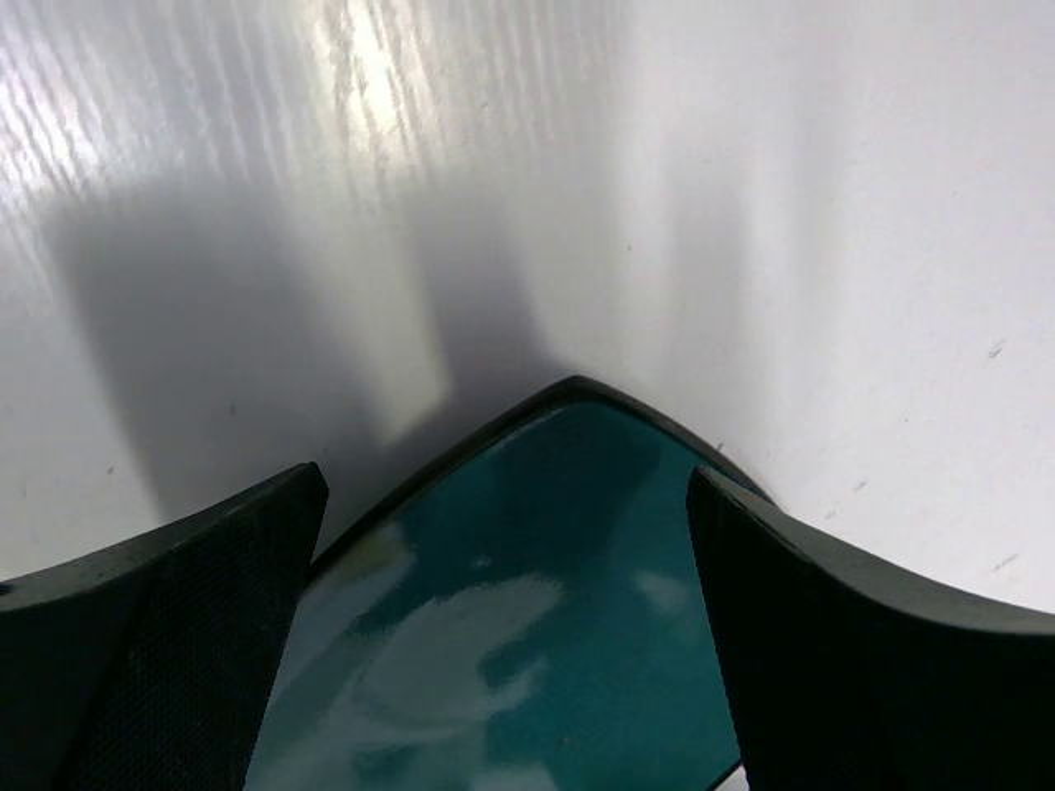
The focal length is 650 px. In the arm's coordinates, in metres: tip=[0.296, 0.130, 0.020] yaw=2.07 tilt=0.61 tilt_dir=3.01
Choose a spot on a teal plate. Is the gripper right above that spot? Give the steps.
Teal plate: pixel (503, 633)
Going straight down, the gripper lands at: (498, 474)
Error right in the picture ≈ 0.002 m
Error up in the picture ≈ -0.051 m
Picture right, in the arm's axes = (cos(yaw), sin(yaw)) = (cos(2.07), sin(2.07)) = (-0.479, 0.878)
Picture up, in the arm's axes = (-sin(yaw), cos(yaw)) = (-0.878, -0.479)
Move = error right × picture right + error up × picture up = 0.002 × (-0.479, 0.878) + (-0.051) × (-0.878, -0.479) = (0.044, 0.026) m
Goal = tip + move = (0.296, 0.130) + (0.044, 0.026) = (0.340, 0.156) m
Length of the move = √(0.044² + 0.026²) = 0.051 m
Lined up (within 0.02 m)? 0.051 ≥ 0.02, so no
